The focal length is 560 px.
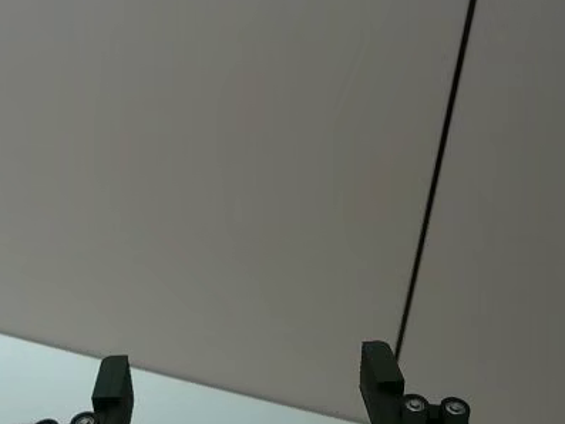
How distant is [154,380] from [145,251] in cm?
11.5

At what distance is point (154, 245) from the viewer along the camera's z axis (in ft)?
1.406

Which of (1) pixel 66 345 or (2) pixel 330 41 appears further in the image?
(1) pixel 66 345

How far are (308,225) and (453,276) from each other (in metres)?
0.103

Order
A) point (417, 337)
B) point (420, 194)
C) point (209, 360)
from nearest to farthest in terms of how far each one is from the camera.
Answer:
point (420, 194), point (417, 337), point (209, 360)

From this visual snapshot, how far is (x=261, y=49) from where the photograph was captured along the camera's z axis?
35.8 centimetres

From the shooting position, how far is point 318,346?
0.432m

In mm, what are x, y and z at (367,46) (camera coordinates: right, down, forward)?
(51, -101, 345)

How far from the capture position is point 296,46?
1.159 feet

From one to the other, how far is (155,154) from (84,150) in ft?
0.190

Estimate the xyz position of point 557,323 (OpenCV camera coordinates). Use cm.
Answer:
(18.0, 7.4, 38.6)

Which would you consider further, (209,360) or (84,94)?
(209,360)

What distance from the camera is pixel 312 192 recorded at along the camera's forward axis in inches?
15.26

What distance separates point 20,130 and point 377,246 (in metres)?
0.281

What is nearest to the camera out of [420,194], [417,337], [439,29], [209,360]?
[439,29]

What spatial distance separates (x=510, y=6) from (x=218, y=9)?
172mm

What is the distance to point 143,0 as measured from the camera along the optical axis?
0.361m

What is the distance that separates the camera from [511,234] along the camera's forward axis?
0.370 meters

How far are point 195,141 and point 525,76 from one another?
8.31 inches

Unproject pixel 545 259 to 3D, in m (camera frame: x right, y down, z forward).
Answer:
(0.167, 0.030, 0.372)

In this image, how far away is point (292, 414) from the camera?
1.474 feet

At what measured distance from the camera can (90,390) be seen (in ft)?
1.446
